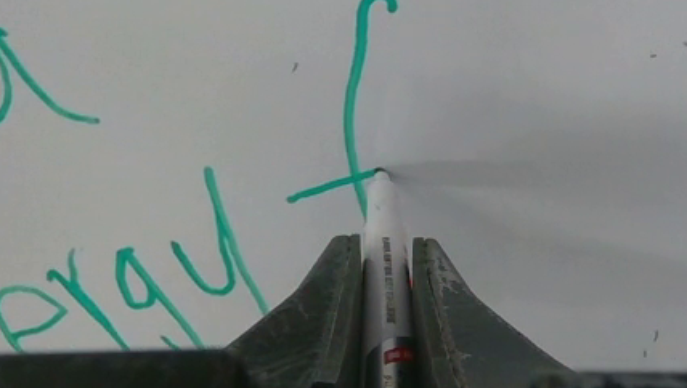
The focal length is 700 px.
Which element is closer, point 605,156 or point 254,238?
point 605,156

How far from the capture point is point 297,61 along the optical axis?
0.18 metres

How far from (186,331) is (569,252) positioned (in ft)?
0.40

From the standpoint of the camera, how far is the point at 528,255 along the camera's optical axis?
200 mm

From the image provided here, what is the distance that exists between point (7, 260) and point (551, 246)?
164 mm

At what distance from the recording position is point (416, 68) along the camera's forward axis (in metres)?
0.17

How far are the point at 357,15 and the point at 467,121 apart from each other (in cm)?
4.0

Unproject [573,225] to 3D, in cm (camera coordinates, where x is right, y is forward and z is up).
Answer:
(6.5, 19.3, -0.9)

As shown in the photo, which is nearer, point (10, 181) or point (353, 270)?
point (353, 270)

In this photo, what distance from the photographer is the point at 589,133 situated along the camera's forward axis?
178 millimetres

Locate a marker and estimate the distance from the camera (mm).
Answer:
(382,263), 133 mm

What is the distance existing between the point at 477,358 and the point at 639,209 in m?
0.12

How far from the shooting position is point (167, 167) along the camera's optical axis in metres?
0.20

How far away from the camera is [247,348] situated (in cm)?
8.6

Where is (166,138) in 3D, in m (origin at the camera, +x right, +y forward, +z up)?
(-0.048, 0.193, 0.015)

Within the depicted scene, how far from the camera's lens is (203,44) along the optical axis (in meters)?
0.18

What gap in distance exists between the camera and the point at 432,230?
7.86 inches

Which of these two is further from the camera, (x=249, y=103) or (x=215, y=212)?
(x=215, y=212)
